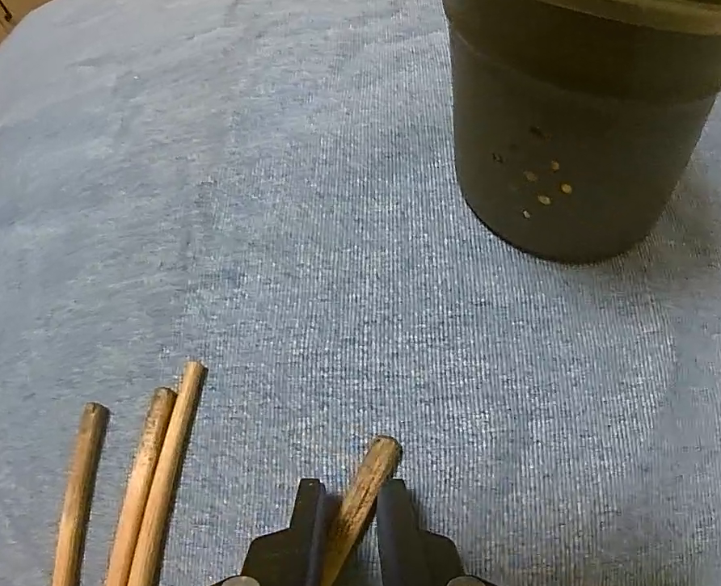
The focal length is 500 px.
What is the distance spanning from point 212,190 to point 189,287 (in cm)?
4.2

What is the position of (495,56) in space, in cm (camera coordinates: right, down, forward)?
(2.8, -5.1, 9.5)

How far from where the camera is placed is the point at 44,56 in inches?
11.56

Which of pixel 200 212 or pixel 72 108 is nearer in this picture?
pixel 200 212

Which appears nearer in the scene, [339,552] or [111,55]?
[339,552]

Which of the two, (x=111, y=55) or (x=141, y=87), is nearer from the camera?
(x=141, y=87)

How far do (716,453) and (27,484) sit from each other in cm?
22.1

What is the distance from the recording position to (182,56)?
23.5 centimetres

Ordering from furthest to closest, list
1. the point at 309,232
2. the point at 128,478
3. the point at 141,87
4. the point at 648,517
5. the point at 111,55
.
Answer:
1. the point at 111,55
2. the point at 141,87
3. the point at 309,232
4. the point at 128,478
5. the point at 648,517

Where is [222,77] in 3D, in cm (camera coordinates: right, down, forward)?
(-6.4, -10.4, 21.6)

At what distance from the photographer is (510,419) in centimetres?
12.4

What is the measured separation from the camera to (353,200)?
0.166 m

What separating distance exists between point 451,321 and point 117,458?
11.0 cm

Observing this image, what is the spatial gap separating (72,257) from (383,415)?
0.142 m

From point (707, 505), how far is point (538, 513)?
0.051 m

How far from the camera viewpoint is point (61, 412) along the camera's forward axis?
14.7cm

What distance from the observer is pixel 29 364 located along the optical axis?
159 mm

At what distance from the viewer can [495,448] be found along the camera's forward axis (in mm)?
121

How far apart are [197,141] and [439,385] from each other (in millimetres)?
142

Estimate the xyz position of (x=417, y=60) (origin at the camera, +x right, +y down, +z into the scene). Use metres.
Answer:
(0.025, -0.102, 0.198)

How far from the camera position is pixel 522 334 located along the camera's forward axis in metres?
0.135

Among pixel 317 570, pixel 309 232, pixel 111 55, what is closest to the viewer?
pixel 317 570

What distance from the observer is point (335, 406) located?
0.133m
